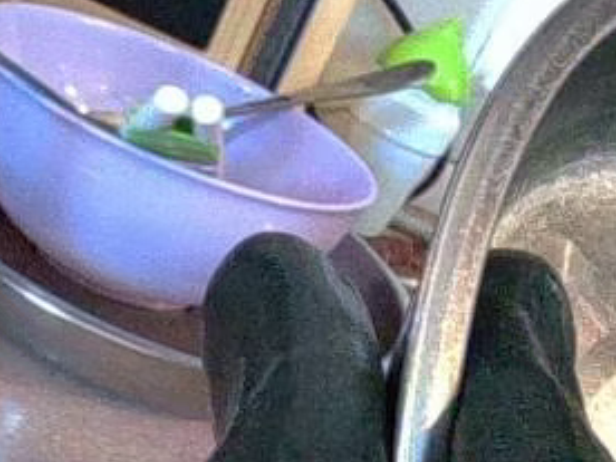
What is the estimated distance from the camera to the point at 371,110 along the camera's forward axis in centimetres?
43.9

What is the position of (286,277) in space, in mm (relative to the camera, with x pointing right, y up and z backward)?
(-2, -5, -90)

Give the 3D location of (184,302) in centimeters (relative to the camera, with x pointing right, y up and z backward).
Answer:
(-3.8, -2.2, -27.3)

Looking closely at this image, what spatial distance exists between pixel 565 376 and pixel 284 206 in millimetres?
177

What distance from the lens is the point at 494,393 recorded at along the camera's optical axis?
0.071 m

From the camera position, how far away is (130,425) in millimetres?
244

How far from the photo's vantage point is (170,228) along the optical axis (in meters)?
0.248

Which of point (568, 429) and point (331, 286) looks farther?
point (331, 286)

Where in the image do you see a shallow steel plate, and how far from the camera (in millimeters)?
(27, 322), 237 millimeters

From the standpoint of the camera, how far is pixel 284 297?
86 mm

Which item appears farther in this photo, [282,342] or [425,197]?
[425,197]

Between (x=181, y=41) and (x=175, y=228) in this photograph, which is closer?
(x=175, y=228)

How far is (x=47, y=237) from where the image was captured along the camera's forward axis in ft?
0.855

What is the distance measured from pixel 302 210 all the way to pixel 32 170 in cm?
7.5

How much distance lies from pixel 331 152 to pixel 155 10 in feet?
0.294

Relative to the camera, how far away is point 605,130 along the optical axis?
0.144m

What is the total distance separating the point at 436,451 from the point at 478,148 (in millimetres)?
30

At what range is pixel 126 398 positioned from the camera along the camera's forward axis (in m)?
0.253
